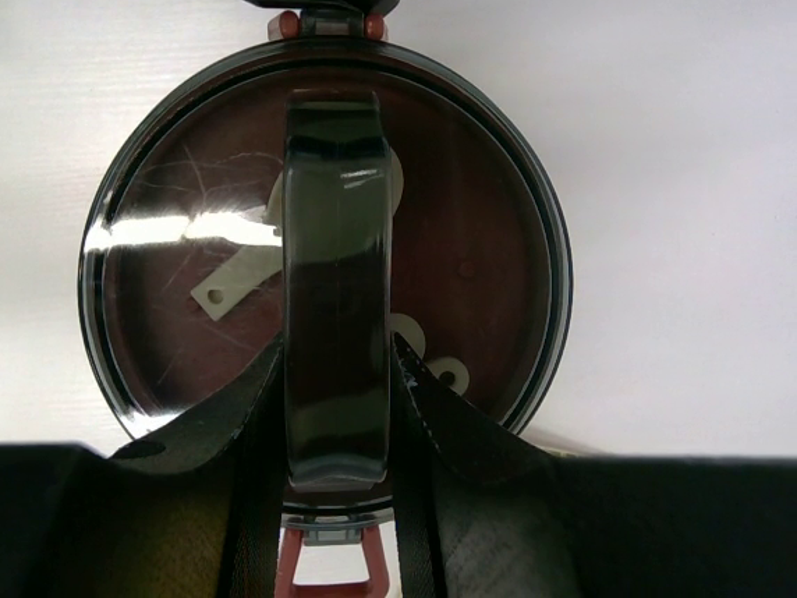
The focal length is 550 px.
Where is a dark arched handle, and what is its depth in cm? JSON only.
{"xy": [337, 172], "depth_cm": 11.8}
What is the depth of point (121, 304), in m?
0.16
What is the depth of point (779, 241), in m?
0.35
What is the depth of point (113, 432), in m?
0.34
